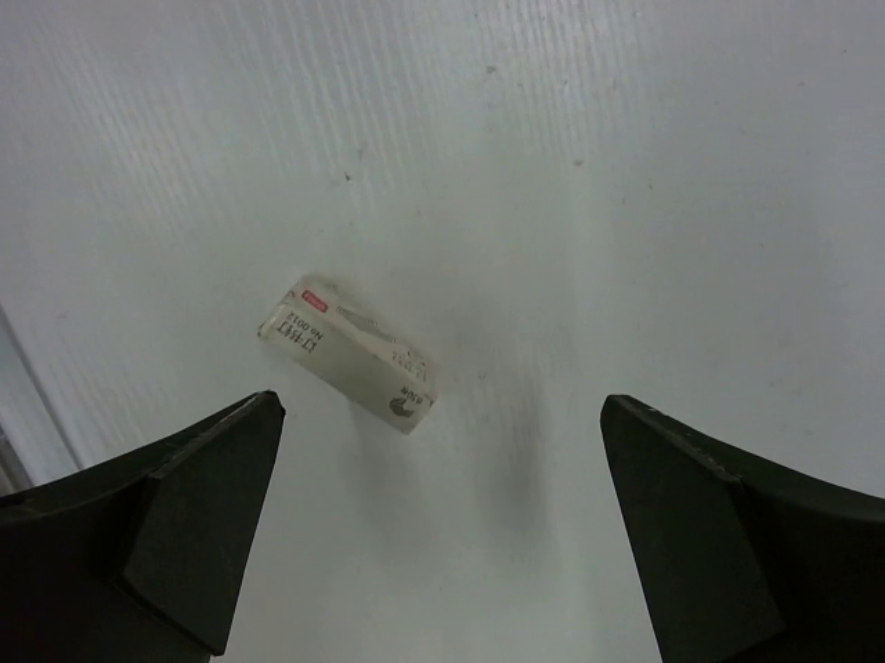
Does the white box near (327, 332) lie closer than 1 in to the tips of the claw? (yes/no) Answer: No
